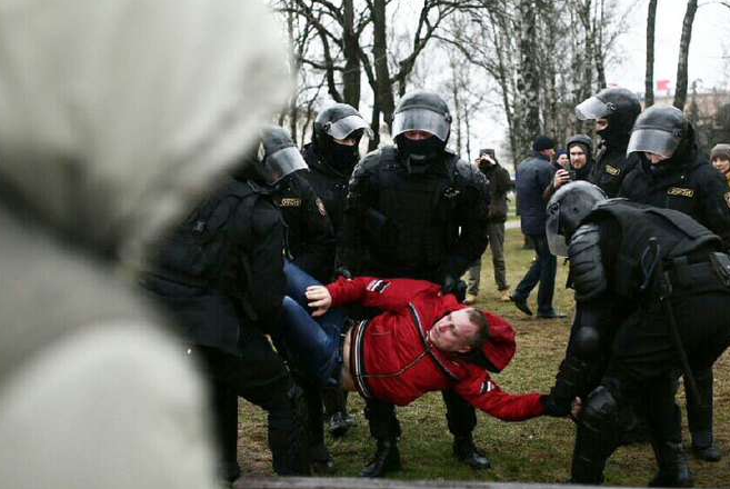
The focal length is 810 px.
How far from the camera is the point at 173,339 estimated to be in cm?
61

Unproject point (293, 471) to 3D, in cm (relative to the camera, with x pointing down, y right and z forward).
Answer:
(120, -37, 425)

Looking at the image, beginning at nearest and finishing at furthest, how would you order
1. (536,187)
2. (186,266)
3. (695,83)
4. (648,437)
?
(186,266), (648,437), (536,187), (695,83)

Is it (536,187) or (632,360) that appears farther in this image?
(536,187)

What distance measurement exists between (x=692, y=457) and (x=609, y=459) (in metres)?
0.54

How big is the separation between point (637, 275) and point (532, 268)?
601cm

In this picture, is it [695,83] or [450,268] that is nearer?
[450,268]

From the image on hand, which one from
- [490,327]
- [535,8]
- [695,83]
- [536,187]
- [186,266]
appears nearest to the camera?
[186,266]

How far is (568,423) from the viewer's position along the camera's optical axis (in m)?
5.86

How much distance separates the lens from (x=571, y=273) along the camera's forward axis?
13.5 ft

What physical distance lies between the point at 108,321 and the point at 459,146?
48.2 metres

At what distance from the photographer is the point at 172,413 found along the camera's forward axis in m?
0.54

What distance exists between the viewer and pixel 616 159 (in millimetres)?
6202

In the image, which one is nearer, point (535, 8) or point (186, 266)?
point (186, 266)

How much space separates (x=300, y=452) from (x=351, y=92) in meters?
15.8

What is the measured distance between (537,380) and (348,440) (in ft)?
6.75

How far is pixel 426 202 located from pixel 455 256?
16.5 inches

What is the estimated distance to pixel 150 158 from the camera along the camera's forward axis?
567 millimetres

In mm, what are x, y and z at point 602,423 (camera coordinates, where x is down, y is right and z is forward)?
(911, 1208, 4043)

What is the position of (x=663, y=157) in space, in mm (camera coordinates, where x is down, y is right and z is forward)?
(-565, 1935, 5165)

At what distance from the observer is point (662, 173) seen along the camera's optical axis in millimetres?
5287

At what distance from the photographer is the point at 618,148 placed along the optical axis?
631cm

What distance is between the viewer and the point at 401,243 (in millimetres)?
5140
